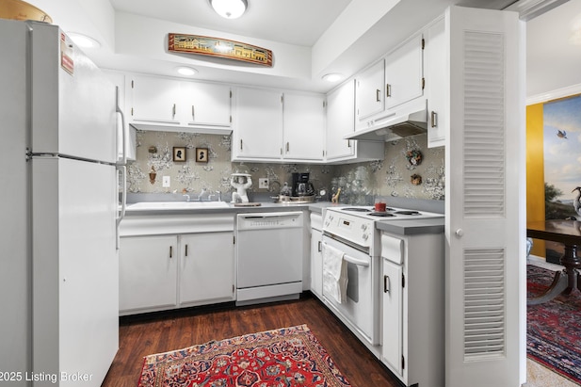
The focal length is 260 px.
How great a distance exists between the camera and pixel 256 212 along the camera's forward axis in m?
2.44

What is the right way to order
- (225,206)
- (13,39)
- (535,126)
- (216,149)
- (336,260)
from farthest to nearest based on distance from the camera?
1. (535,126)
2. (216,149)
3. (225,206)
4. (336,260)
5. (13,39)

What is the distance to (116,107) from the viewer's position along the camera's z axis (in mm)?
1545

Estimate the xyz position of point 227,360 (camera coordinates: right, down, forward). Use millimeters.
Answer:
(-406, 1074, 1698)

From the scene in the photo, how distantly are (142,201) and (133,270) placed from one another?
800 mm

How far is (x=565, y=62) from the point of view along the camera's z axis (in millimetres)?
2838

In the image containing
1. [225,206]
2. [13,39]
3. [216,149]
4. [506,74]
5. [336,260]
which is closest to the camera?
[13,39]

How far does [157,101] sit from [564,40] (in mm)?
3757

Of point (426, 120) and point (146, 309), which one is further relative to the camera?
point (146, 309)

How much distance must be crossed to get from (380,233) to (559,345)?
5.29ft

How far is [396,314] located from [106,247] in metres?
1.63

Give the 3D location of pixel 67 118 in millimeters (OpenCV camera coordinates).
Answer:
(-851, -287, 1002)

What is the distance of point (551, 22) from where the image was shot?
2129 millimetres

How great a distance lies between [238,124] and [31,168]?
1916 mm

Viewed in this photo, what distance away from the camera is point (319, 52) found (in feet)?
8.06

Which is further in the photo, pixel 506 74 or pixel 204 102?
pixel 204 102

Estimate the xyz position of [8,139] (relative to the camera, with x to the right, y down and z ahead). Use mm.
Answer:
(-973, -185, 907)

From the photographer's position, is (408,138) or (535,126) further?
(535,126)

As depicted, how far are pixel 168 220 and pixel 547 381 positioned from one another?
2742 mm

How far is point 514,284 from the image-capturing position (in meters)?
1.42

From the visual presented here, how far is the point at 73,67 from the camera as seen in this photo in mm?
1054

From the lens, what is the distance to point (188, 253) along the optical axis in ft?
7.46

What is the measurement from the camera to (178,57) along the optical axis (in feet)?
7.28
